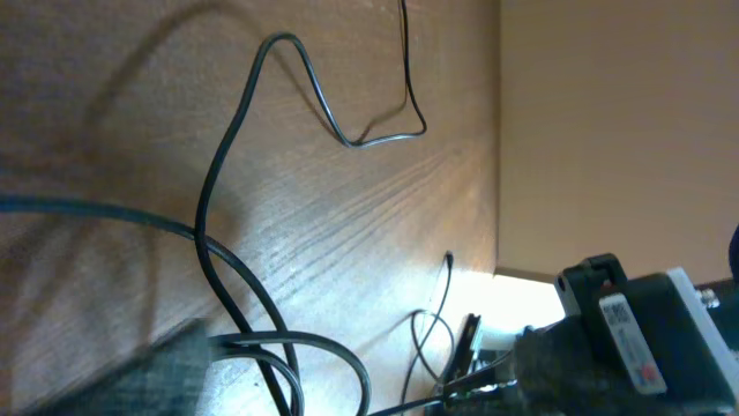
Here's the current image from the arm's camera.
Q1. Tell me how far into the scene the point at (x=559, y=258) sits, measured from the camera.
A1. 35.8 in, roughly.

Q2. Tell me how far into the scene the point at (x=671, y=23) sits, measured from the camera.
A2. 26.3 in, roughly.

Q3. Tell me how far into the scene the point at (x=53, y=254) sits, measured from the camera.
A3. 4.4 in, roughly.

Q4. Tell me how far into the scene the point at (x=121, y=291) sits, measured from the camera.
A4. 5.1 in, roughly.

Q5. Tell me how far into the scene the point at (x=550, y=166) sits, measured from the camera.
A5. 33.1 in, roughly.

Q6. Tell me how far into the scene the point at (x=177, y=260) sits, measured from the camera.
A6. 5.8 in, roughly.

